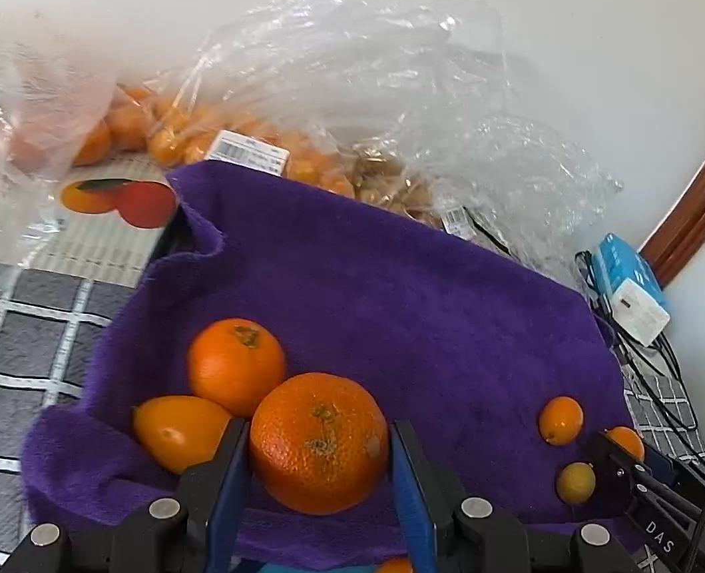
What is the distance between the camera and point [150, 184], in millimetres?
264mm
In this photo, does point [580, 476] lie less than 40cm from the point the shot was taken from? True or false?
true
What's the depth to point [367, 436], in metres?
0.106m
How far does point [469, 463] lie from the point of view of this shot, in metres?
0.202m
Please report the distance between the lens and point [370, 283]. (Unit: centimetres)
26.9cm
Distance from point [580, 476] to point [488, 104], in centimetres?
32.0cm
